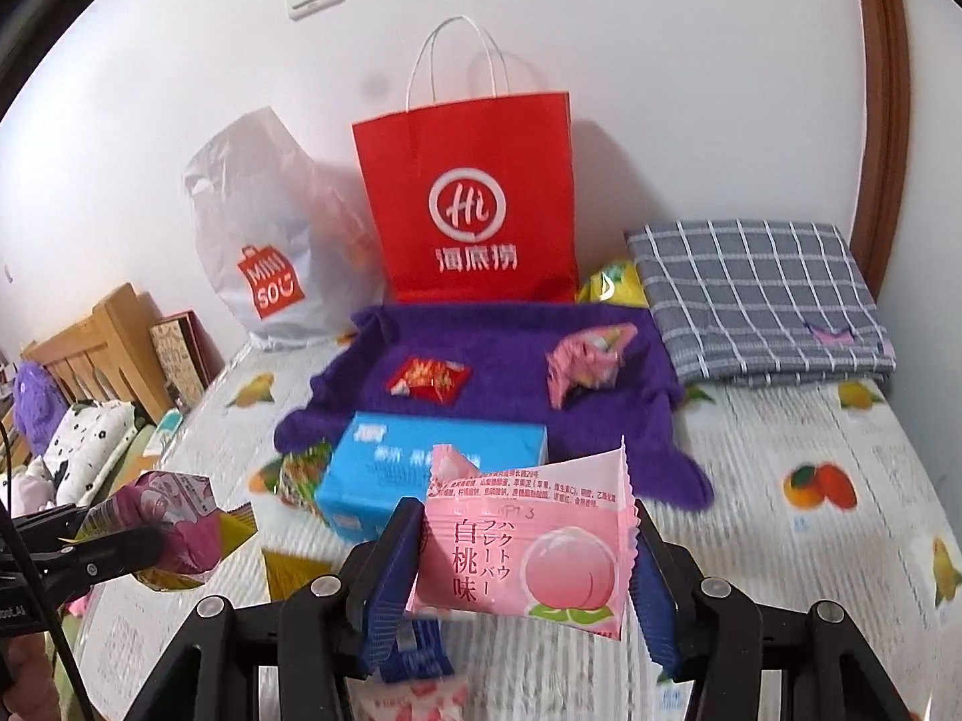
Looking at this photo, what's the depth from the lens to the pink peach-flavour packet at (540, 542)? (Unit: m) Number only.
0.096
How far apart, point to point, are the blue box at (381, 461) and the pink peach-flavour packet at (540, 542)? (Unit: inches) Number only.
8.0
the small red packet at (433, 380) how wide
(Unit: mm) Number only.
42
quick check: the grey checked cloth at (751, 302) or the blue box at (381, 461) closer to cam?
blue box
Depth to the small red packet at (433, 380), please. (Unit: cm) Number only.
39.2
